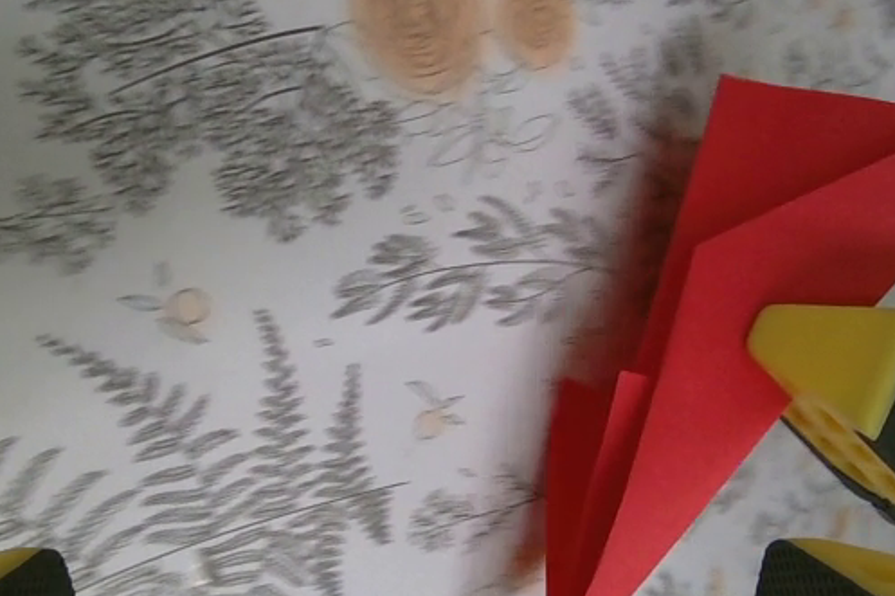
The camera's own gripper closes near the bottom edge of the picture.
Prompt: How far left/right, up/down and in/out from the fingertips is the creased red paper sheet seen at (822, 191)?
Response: 11.5 cm to the right; 1.9 cm up; 11.9 cm forward

